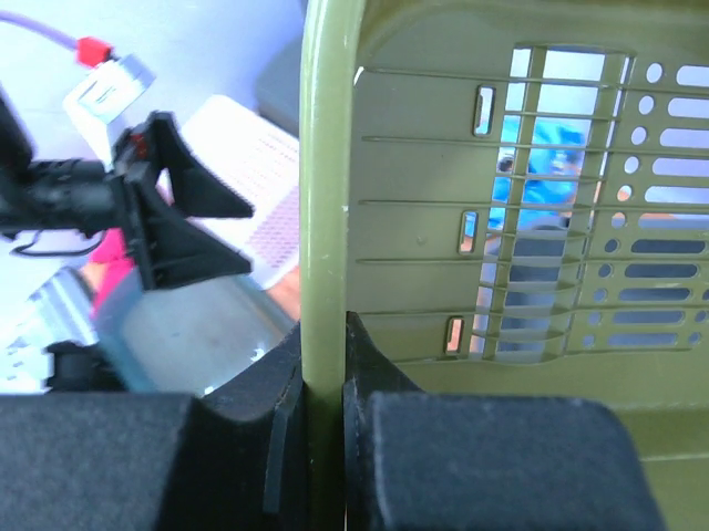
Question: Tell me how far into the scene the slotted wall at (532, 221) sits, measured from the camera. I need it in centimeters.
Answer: I'd estimate 22 centimeters.

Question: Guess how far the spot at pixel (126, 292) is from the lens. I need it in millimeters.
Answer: 781 millimeters.

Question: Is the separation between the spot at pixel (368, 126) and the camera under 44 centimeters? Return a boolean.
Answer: true

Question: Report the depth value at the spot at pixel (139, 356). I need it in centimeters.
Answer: About 73 centimeters.

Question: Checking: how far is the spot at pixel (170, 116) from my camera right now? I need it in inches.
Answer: 15 inches from the camera.

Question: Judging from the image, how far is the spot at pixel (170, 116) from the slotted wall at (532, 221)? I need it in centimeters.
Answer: About 33 centimeters, straight-line.

